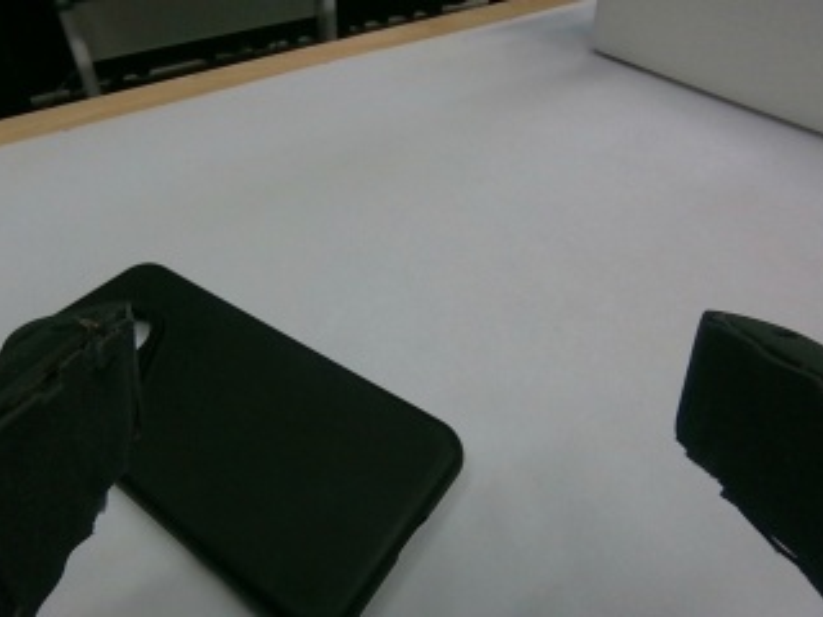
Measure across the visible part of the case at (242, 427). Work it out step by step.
Physical size ≈ 7.8 cm
Endpoints: (181, 538), (291, 340)
Size in the image = sqrt((291 - 181)^2 + (538 - 340)^2) = 227 px
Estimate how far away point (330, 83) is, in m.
0.406
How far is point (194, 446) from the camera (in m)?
0.175
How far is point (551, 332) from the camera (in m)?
0.221
